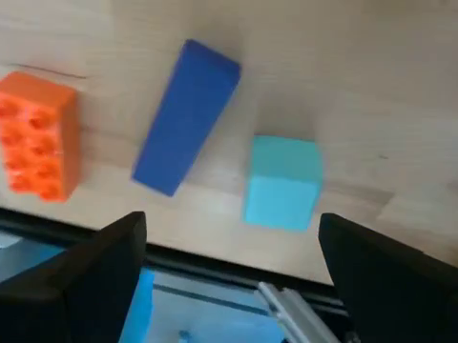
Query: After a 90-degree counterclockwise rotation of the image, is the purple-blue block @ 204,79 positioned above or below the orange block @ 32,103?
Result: Above.
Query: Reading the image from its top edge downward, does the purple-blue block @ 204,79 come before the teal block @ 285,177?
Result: Yes.
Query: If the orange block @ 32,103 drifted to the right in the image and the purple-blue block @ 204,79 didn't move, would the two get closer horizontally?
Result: Yes.
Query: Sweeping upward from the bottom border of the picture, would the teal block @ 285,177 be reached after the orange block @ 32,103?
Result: No.
